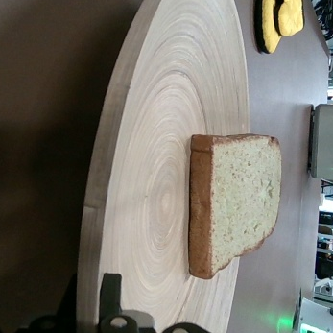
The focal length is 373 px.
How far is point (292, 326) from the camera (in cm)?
113.8
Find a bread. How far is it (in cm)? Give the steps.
Position in the image: (239, 198)
Edges: (234, 135), (234, 257)
Span in pixels = 257 - 135 = 122 px
True span ≈ 10.5 cm
Distance = focal length × true span / span in pixels = 373 × 10.5 / 122 = 32.1 cm
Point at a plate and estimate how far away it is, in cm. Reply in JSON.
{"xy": [162, 113], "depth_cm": 24.4}
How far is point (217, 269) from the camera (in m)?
0.302
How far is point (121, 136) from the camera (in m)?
0.130
